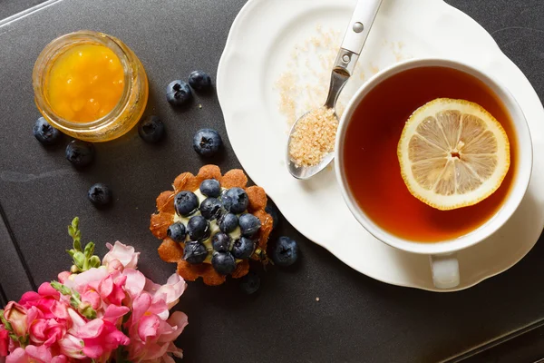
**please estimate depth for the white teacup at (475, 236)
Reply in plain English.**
Approximately 402 mm.

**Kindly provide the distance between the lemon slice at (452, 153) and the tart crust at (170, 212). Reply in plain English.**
Roughly 155 mm in a straight line.

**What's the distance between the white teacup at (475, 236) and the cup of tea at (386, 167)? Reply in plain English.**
About 58 mm, straight-line.

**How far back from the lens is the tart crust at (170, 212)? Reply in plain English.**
449 mm or so.

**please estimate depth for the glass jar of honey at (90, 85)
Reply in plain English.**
Estimated at 444 mm.

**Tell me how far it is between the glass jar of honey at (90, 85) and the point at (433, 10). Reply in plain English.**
Approximately 189 mm.

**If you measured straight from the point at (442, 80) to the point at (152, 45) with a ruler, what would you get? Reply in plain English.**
Around 167 mm, point to point.

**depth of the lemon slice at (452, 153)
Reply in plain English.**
Close to 409 mm.

